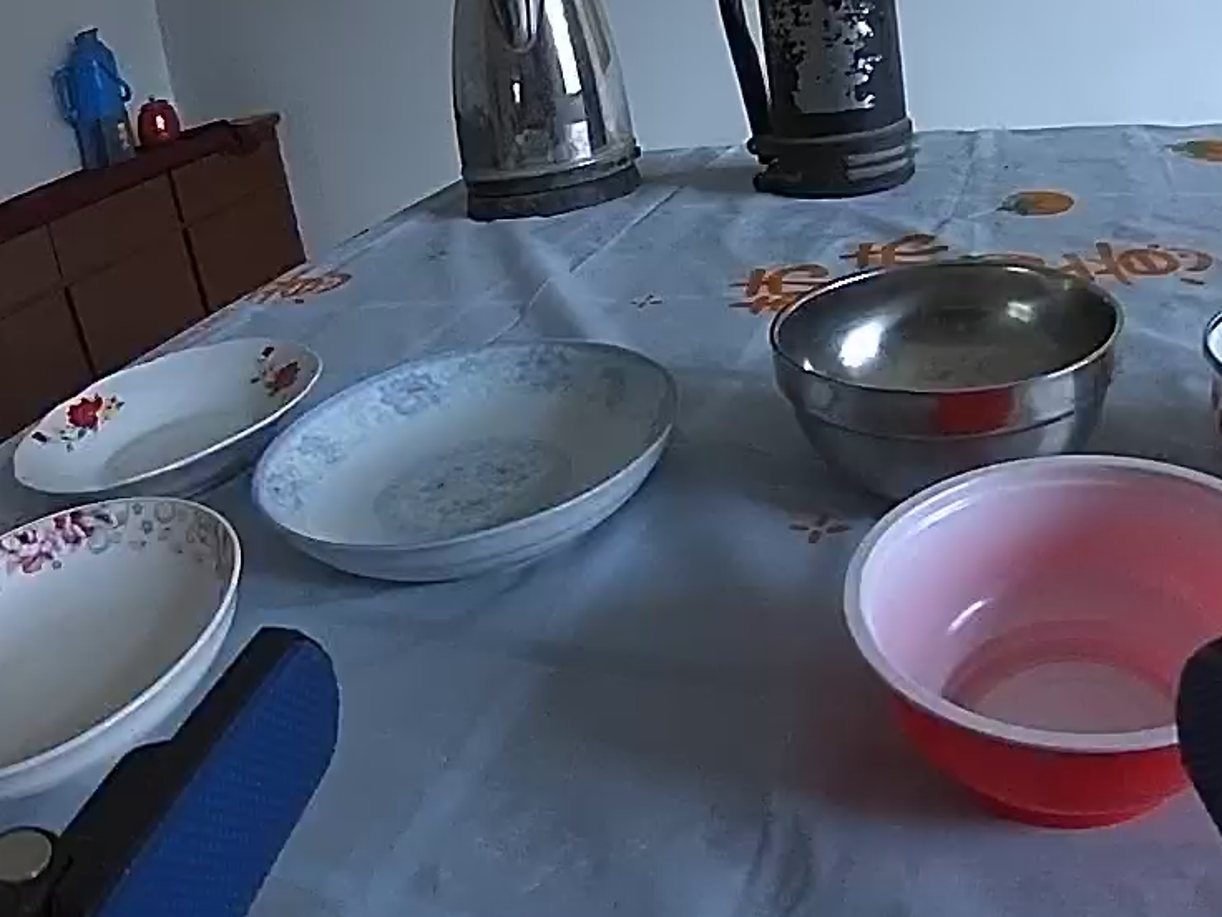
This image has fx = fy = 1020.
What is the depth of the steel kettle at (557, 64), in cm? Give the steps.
Real size ≈ 14.5 cm
Edges: (453, 83), (615, 55)
Size in pixels = √((615 − 453)² + (83 − 55)²) = 164 px
Distance = focal length × real size / size in pixels = 1020 × 14.5 / 164 = 90.2 cm
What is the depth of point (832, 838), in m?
0.228
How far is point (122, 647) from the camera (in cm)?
31.4
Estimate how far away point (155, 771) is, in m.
0.078
